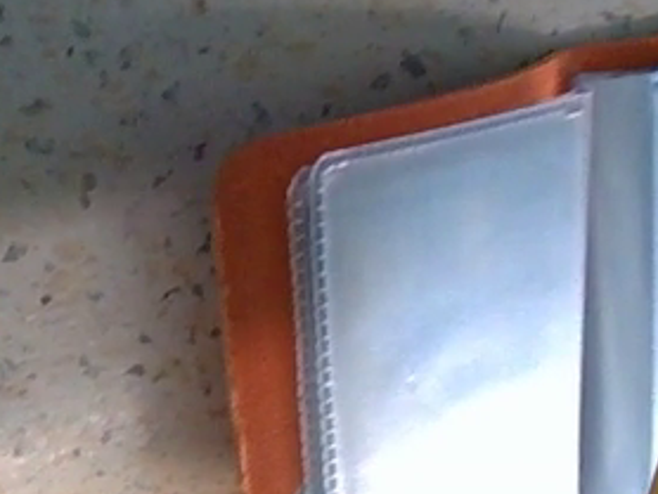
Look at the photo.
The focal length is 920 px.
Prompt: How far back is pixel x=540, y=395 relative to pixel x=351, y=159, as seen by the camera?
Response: 35 millimeters

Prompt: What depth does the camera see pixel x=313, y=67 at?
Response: 139 millimeters

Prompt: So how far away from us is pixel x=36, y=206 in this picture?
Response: 125 millimeters

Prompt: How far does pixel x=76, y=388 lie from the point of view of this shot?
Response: 135 millimeters

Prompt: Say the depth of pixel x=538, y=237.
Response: 142 millimeters

